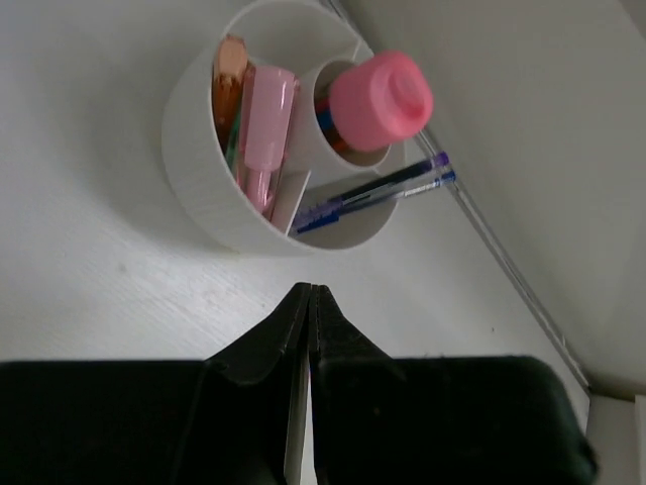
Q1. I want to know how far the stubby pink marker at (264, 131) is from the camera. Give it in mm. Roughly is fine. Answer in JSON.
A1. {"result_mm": 193}

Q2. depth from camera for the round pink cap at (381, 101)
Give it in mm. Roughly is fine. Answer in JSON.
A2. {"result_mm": 182}

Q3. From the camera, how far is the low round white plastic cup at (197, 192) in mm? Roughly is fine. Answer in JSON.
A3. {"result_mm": 223}

